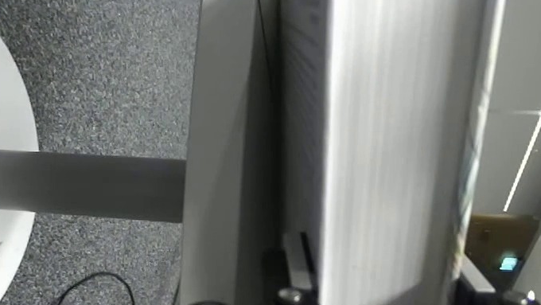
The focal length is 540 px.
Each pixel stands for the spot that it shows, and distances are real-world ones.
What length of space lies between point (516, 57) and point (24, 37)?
16.151 ft

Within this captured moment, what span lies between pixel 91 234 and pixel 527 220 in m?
5.986

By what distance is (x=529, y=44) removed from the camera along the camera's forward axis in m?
5.126

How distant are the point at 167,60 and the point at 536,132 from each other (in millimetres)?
4725

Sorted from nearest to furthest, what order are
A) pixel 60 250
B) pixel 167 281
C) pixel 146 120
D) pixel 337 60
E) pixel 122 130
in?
pixel 337 60 → pixel 60 250 → pixel 122 130 → pixel 146 120 → pixel 167 281

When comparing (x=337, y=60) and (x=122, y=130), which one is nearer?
(x=337, y=60)

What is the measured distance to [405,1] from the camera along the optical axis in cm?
12.5

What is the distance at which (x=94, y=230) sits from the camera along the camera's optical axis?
5.037 ft

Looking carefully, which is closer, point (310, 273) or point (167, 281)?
point (310, 273)

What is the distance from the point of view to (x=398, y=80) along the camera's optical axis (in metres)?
0.129

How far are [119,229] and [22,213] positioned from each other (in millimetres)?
522

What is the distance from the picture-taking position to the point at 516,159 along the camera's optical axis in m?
5.884

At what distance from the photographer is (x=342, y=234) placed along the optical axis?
137 millimetres

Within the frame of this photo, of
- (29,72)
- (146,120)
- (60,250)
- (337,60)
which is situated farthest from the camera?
(146,120)

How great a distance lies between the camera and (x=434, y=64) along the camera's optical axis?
12.8 cm

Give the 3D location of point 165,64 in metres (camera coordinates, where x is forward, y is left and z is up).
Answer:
(2.049, 0.391, 0.321)

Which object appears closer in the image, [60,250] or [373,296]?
[373,296]

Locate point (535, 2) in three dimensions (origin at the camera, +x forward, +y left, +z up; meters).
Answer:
(4.902, -2.297, 1.284)

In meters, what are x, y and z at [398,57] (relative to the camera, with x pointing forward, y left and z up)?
(0.128, -0.029, 0.021)

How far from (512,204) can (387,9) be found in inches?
265.32

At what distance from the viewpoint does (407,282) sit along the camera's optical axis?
0.459 ft

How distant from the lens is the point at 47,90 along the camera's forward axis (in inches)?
52.04

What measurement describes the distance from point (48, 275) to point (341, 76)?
1352mm
